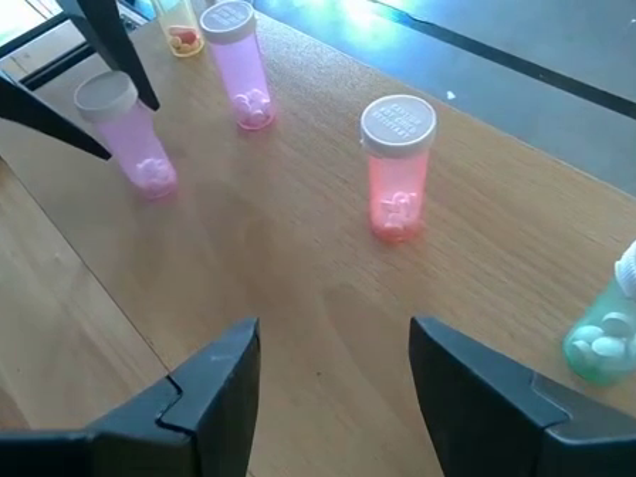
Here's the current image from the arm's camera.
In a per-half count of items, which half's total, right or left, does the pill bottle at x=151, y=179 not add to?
right
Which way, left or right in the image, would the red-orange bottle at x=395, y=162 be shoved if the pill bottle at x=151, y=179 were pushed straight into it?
right
